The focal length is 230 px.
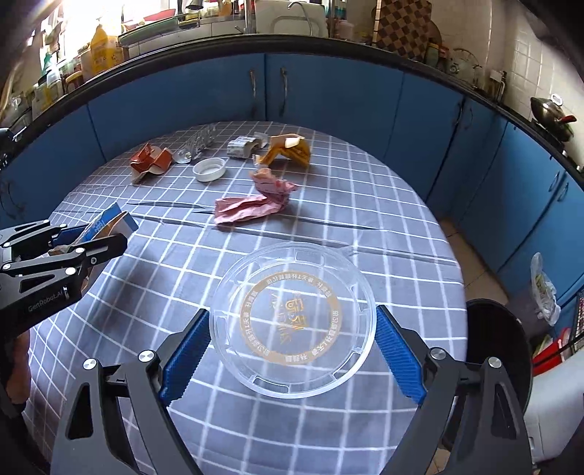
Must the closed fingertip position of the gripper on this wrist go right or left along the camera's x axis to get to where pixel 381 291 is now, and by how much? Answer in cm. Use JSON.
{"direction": "right", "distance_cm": 6.8}

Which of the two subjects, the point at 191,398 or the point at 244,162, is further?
the point at 244,162

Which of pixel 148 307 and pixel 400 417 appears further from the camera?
pixel 148 307

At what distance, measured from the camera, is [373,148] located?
1.926 feet

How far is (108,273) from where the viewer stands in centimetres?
15.8

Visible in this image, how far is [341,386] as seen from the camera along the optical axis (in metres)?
0.117

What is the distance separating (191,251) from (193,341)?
109 mm

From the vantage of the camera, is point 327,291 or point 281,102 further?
point 281,102

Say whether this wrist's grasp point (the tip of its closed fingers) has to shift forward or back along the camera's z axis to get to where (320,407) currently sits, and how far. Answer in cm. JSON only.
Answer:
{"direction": "back", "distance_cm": 2.1}

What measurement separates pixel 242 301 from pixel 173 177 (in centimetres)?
22.0

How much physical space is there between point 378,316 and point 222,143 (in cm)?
32.8

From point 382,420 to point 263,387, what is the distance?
0.262 feet

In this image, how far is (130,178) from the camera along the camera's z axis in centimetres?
25.8

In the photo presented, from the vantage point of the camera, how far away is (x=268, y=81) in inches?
14.36

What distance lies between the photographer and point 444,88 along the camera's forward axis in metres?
0.461

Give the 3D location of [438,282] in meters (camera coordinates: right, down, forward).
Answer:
(0.127, 0.030, 0.163)

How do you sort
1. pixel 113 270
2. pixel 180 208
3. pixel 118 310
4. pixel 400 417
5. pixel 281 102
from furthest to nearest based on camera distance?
pixel 281 102
pixel 180 208
pixel 113 270
pixel 118 310
pixel 400 417

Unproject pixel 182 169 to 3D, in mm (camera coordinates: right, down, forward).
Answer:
(-147, -106, 264)

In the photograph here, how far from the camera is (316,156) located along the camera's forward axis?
286mm

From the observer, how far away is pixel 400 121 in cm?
53.1

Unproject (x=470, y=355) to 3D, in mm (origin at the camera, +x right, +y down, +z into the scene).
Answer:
(318, 190, 270)

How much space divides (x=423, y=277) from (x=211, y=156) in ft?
0.986

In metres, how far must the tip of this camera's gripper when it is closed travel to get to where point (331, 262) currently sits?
0.037

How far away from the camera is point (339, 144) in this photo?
0.318m

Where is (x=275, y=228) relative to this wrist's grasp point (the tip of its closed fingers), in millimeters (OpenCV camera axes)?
(-16, -54, 69)

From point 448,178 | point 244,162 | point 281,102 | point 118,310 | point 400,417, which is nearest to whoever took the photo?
point 400,417

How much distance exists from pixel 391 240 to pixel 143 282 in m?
0.221
